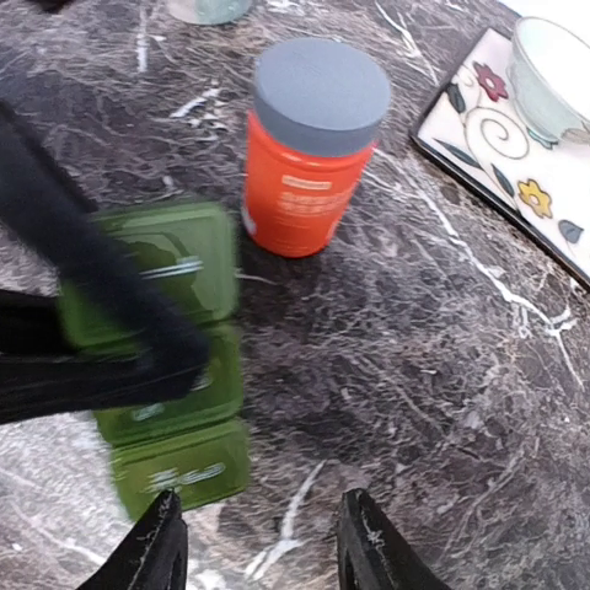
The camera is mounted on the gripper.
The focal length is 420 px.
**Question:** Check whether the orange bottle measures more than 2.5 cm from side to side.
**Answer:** yep

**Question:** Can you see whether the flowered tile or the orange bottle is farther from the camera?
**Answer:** the flowered tile

